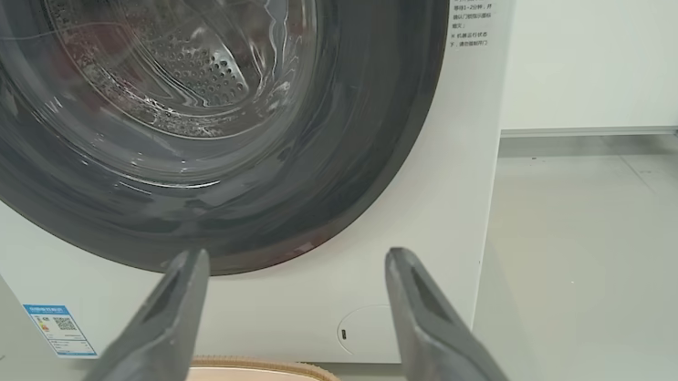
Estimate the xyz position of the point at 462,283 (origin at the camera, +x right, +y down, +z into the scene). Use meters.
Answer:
(0.137, 0.103, 0.489)

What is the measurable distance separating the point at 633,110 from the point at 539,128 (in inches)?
7.56

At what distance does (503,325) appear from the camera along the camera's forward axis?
65.6 cm

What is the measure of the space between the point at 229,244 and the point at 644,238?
2.472ft

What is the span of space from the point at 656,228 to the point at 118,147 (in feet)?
2.97

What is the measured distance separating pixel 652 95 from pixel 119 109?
40.91 inches

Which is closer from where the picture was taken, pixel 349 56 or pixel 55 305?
pixel 349 56

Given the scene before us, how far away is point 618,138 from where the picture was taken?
116.4cm

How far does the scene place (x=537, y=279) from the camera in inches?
29.04

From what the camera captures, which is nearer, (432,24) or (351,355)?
(432,24)

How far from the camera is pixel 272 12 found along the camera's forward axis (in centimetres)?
40.7

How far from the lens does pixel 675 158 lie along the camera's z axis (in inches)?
41.91

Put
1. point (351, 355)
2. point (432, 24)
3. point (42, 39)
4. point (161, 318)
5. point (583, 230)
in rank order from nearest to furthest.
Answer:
point (161, 318), point (432, 24), point (42, 39), point (351, 355), point (583, 230)

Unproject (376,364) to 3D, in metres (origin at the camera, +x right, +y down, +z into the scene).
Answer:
(0.054, 0.243, 0.600)

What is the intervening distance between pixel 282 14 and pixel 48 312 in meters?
0.50

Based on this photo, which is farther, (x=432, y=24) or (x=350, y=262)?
(x=350, y=262)

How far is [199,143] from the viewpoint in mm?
458

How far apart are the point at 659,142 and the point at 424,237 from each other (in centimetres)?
98.1

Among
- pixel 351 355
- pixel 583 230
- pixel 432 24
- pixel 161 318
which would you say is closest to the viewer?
pixel 161 318

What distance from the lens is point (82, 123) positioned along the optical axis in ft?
1.51

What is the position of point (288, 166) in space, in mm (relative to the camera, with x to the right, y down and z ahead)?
(-47, -22, 422)

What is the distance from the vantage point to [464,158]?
0.42m

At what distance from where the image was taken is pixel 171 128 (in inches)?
18.42
